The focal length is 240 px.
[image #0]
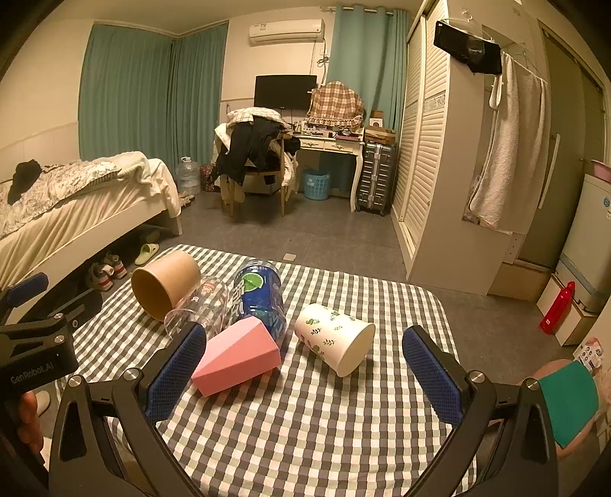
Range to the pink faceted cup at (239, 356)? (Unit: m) 0.210
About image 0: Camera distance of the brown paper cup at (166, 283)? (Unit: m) 0.262
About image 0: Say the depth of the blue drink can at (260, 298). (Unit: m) 0.269
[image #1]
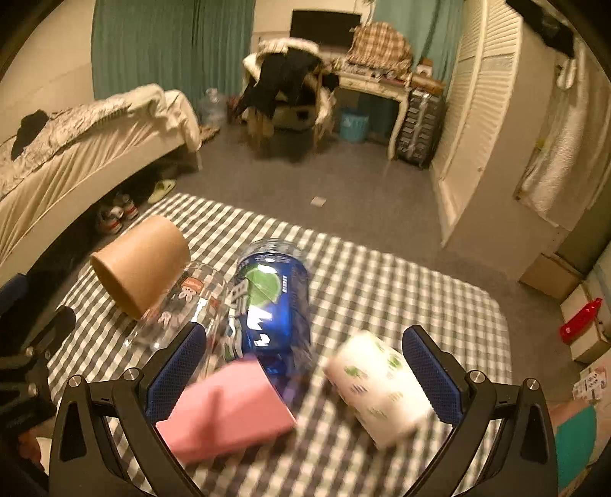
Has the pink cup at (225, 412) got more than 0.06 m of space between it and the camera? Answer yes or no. Yes
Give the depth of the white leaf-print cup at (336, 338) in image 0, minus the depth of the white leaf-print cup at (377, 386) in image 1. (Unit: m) 0.100
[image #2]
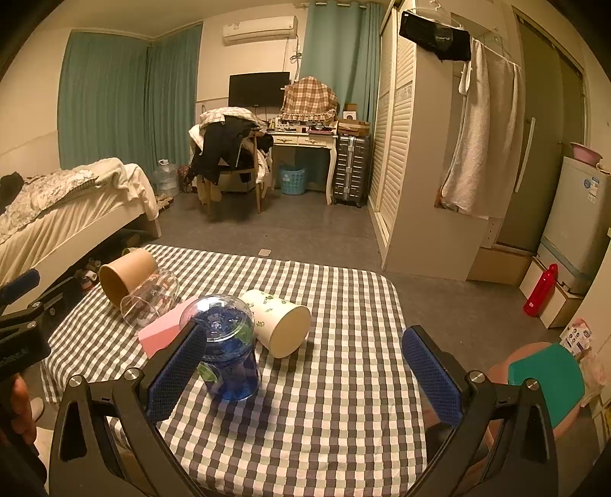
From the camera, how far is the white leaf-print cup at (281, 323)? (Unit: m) 0.243
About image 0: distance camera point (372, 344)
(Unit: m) 0.293
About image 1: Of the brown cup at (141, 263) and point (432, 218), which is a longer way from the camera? point (432, 218)
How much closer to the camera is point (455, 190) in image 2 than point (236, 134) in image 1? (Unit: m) 1.013
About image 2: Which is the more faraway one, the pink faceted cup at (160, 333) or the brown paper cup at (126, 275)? brown paper cup
